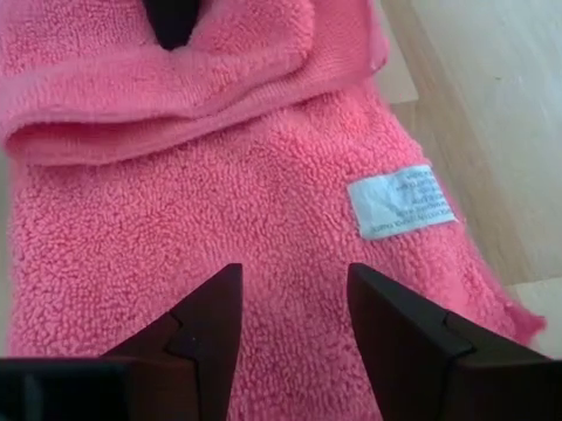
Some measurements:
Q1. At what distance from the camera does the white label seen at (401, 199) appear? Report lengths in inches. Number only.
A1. 4.6

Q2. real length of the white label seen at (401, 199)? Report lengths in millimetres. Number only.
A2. 28

